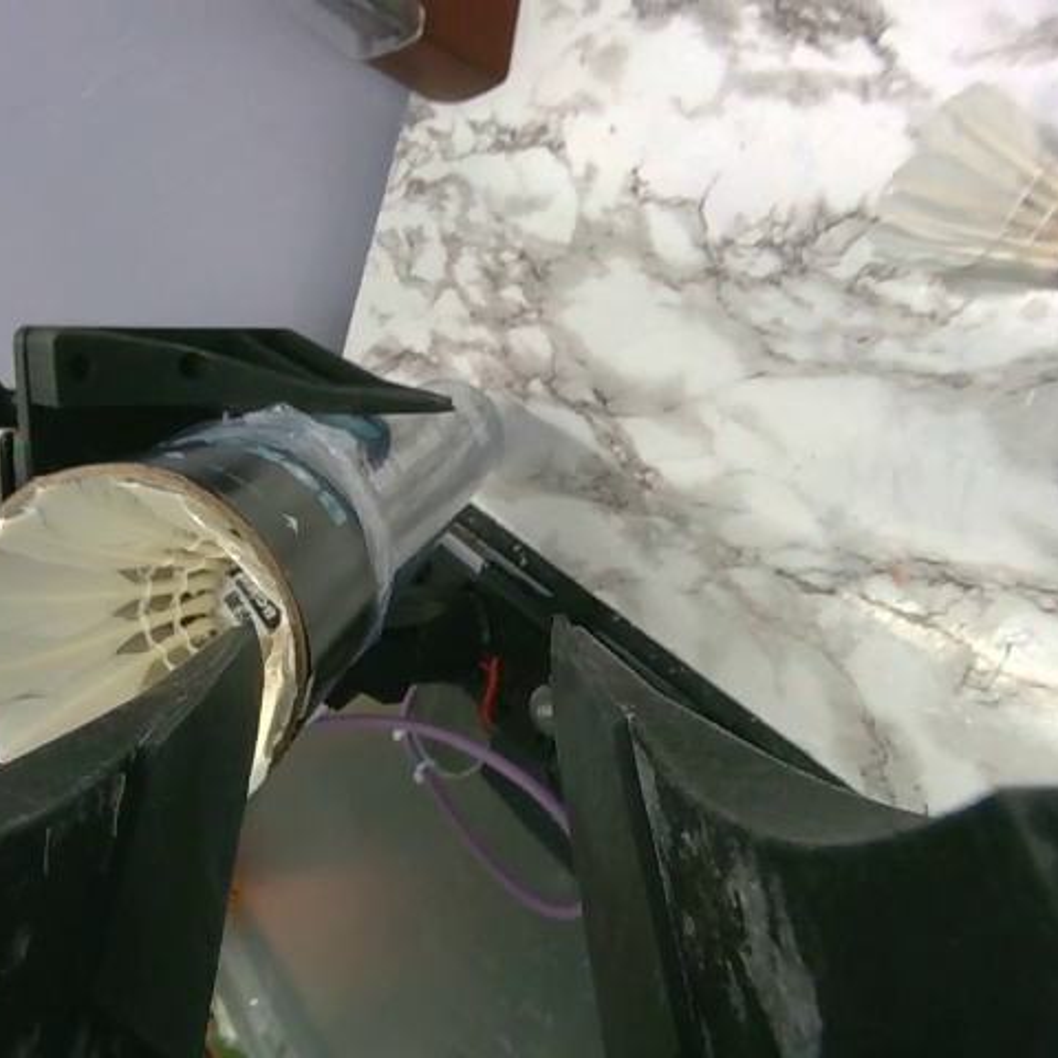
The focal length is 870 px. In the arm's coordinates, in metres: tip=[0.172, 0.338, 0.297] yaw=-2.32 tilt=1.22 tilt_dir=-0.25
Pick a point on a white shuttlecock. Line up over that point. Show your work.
White shuttlecock: pixel (106, 607)
Going straight down, the gripper lands at: (1027, 626)
Gap right in the image ≈ -0.043 m
Gap up in the image ≈ 0.008 m
Image right, in the arm's axes = (cos(yaw), sin(yaw)) = (cos(-2.32), sin(-2.32)) = (-0.681, -0.732)
Image up, in the arm's axes = (-sin(yaw), cos(yaw)) = (0.732, -0.681)
Move = gap right × image right + gap up × image up = -0.043 × (-0.681, -0.732) + 0.008 × (0.732, -0.681) = (0.035, 0.026) m
Target = tip + move = (0.172, 0.338) + (0.035, 0.026) = (0.207, 0.364) m
Length of the move = √(0.035² + 0.026²) = 0.044 m
Lined up already (within 0.02 m)? 0.044 ≥ 0.02, so no
